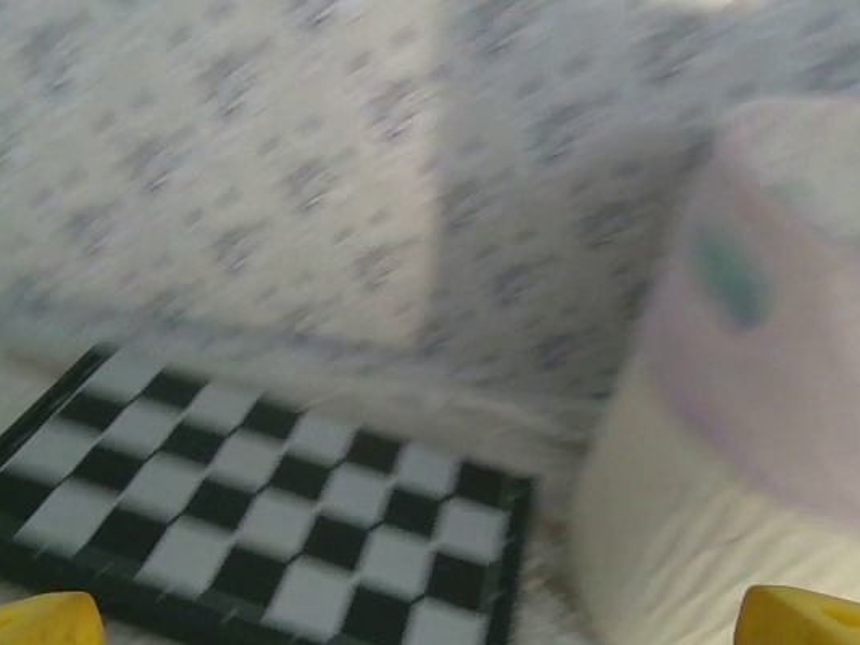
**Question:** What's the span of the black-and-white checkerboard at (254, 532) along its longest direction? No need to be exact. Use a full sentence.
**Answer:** Measured end to end, the black-and-white checkerboard at (254, 532) is approximately 34 centimetres.

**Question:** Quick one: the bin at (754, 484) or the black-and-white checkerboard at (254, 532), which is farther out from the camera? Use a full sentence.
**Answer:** In terms of distance to the camera, between the black-and-white checkerboard at (254, 532) and the bin at (754, 484) the larger belongs to the black-and-white checkerboard.

